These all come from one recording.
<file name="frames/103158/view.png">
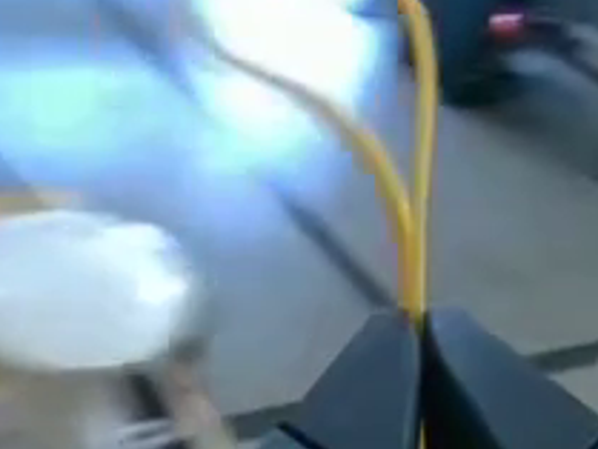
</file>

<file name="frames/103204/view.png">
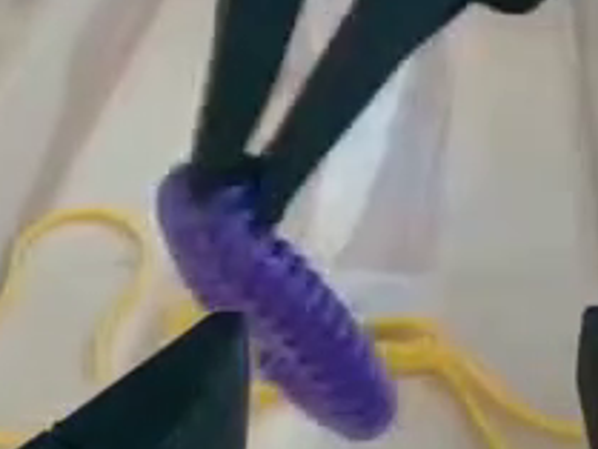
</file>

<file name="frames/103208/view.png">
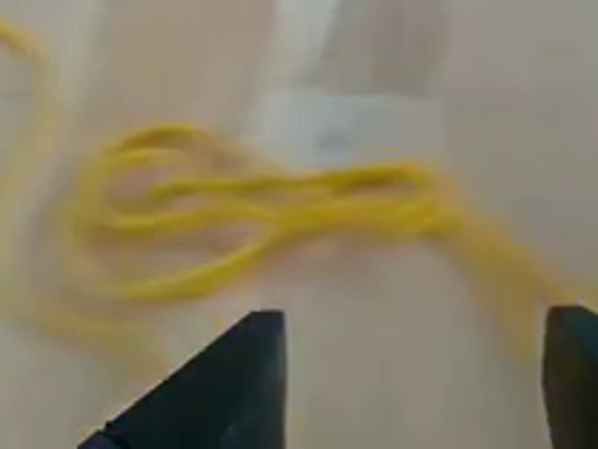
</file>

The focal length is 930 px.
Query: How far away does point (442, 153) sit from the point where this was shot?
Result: Point (442, 153) has a depth from the camera of 0.7 feet.
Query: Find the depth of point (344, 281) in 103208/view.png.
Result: The distance between the lens and point (344, 281) in 103208/view.png is 0.6 feet.
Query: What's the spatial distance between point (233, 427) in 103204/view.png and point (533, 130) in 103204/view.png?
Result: The real-world distance between point (233, 427) in 103204/view.png and point (533, 130) in 103204/view.png is approximately 0.9 feet.
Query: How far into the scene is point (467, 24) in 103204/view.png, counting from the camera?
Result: Relative to the camera, point (467, 24) in 103204/view.png sits at a depth of 1.3 feet.
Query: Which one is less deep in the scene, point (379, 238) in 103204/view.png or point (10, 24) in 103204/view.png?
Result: From the camera's viewpoint, the closer of point (379, 238) in 103204/view.png and point (10, 24) in 103204/view.png is point (379, 238) in 103204/view.png.
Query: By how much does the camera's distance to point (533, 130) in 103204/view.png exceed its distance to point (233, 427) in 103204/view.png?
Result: The distance from the camera to point (533, 130) in 103204/view.png exceeds that to point (233, 427) in 103204/view.png by 0.8 feet.
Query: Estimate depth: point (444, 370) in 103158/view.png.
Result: Relative to the camera, point (444, 370) in 103158/view.png sits at a depth of 0.3 feet.
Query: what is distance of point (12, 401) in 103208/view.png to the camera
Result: The scene depth at point (12, 401) in 103208/view.png is 0.6 feet.
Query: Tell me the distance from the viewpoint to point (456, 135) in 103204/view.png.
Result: From where the picture was taken, point (456, 135) in 103204/view.png is about 1.1 feet away.
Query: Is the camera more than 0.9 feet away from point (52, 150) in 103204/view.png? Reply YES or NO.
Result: YES.
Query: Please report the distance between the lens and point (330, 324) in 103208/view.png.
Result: The scene depth at point (330, 324) in 103208/view.png is 0.6 feet.
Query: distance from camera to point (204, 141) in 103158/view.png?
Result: Measured from the camera, point (204, 141) in 103158/view.png is 8.9 feet away.
